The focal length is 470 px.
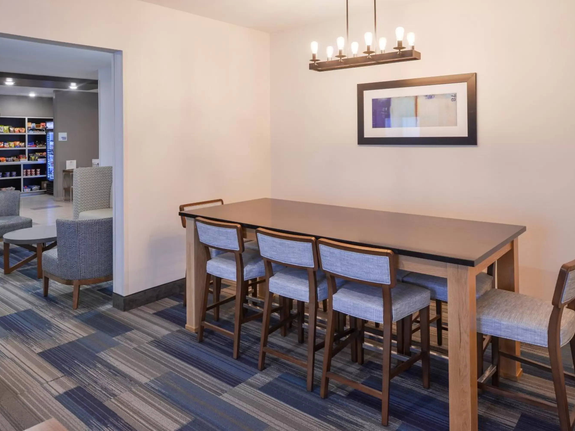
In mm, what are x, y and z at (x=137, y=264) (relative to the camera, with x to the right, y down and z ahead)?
(-1300, 429, 4064)

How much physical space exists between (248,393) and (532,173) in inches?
103

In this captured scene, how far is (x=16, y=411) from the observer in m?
2.48

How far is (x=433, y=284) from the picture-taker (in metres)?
2.79

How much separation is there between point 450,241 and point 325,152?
2459mm

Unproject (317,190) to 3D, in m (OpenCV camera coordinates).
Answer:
(0.31, -0.26, 4.88)

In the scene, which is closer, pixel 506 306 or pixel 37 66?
pixel 506 306

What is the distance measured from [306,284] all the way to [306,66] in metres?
2.80

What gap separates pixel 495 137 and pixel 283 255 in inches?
83.0

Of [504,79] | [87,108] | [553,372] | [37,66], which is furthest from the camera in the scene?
[87,108]

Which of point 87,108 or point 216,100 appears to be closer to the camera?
point 216,100

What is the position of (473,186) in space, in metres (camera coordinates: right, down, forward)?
(1.51, -0.24, 3.87)

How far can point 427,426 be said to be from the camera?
240cm

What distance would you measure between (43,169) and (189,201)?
31.5 ft

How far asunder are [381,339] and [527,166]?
172cm

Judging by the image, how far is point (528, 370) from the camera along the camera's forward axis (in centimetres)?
298

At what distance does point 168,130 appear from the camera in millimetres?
4175

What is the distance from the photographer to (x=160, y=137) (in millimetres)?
4119

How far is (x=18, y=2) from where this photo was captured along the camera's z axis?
125 inches

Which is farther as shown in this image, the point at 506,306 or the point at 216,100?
the point at 216,100

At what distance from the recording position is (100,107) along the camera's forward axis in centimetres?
699

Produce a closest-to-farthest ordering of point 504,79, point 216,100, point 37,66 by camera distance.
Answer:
point 504,79 → point 216,100 → point 37,66

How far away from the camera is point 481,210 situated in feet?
12.6
